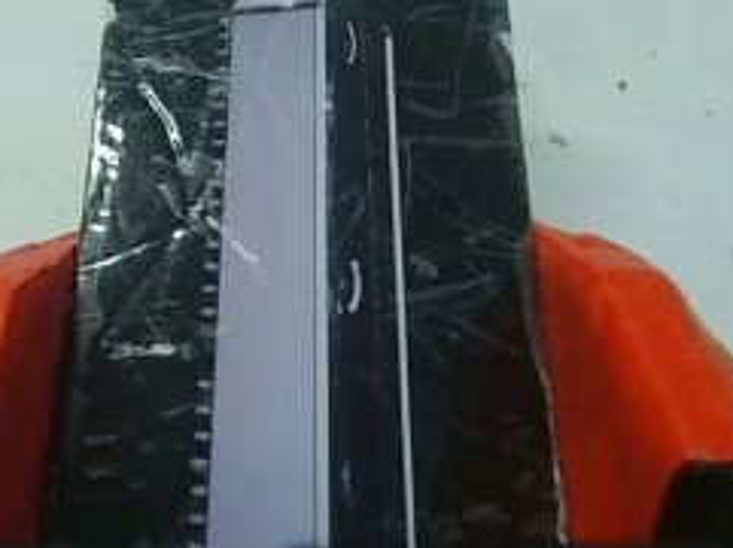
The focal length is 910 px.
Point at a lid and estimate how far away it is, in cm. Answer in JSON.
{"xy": [299, 238], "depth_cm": 12.0}
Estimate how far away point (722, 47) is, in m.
0.20
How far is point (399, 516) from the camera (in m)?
0.10
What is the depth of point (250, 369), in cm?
11.2
